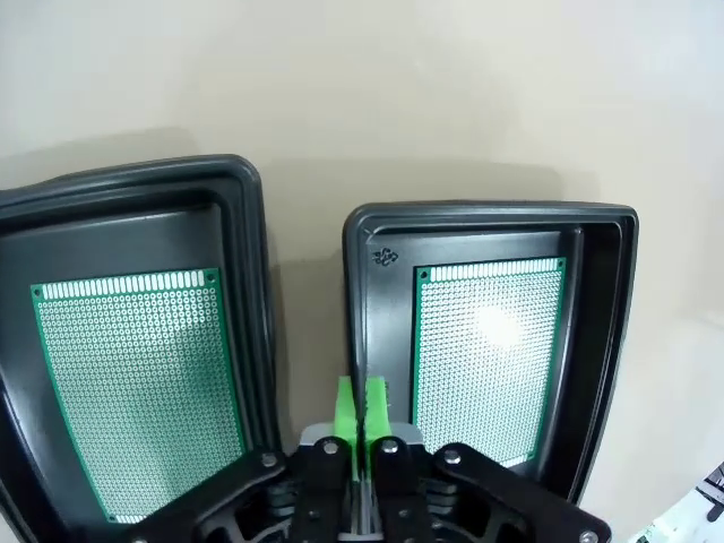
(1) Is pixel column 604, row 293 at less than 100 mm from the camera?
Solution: No.
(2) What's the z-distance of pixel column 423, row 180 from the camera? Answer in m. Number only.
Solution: 0.16
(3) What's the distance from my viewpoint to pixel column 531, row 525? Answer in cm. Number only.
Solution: 7
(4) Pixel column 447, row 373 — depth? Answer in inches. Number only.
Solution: 6
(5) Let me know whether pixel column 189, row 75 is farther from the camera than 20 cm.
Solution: No.
